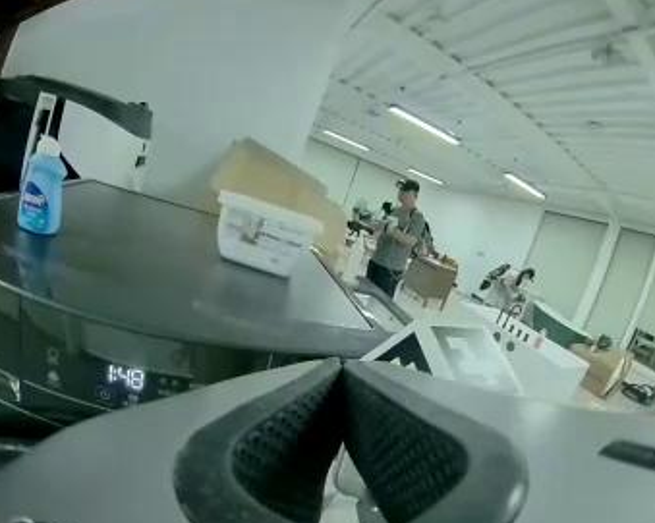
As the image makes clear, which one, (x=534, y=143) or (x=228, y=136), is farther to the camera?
(x=534, y=143)

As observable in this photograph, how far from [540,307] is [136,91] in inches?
234.59

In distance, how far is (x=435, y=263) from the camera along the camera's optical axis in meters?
4.66

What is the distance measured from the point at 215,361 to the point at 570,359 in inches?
127.40

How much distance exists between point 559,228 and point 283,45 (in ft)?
18.38

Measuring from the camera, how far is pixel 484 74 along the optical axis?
86.84 inches

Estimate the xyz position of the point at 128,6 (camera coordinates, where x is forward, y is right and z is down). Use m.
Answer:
(0.952, -1.012, -1.226)

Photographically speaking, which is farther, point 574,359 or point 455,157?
point 455,157

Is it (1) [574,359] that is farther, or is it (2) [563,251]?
(2) [563,251]

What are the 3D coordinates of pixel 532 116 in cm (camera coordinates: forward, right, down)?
(255.1, 226.9, -154.0)

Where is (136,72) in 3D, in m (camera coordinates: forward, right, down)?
(1.117, -0.969, -0.913)

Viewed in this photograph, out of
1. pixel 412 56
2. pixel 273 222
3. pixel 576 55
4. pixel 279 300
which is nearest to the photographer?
pixel 279 300

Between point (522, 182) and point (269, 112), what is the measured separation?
4.55m

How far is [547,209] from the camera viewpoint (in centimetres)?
463.9

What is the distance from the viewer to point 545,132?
2720mm

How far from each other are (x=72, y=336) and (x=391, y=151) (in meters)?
5.22

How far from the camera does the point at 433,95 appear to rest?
3.02m

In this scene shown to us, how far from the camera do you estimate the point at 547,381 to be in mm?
2194

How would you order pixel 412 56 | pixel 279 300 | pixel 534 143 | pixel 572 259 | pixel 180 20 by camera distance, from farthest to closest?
pixel 572 259 → pixel 534 143 → pixel 412 56 → pixel 180 20 → pixel 279 300

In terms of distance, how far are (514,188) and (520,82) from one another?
9.560 ft

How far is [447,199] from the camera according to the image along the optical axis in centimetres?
552.5

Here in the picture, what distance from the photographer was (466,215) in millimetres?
5313

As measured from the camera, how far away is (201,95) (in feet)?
4.22
